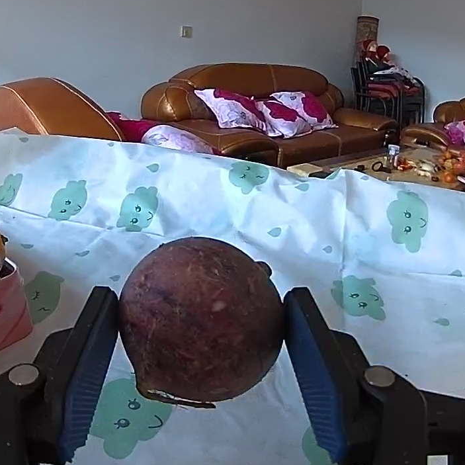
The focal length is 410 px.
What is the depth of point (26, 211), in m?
0.457
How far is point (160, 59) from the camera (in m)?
2.891
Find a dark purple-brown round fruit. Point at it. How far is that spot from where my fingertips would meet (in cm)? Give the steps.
Where the fingertips would meet: pixel (201, 303), depth ≈ 12.9 cm
Dark purple-brown round fruit: pixel (200, 325), depth ≈ 9.5 cm
Forward = object depth - fingertip depth = 9.5 - 12.9 = -3.4 cm
Right of the fingertips ≈ -0.1 cm
Down from the fingertips ≈ -0.4 cm
Straight-line distance = √(forward² + right² + down²) = √((-3.4)² + (-0.1)² + (-0.4)²) = 3.4 cm
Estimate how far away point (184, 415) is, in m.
0.198
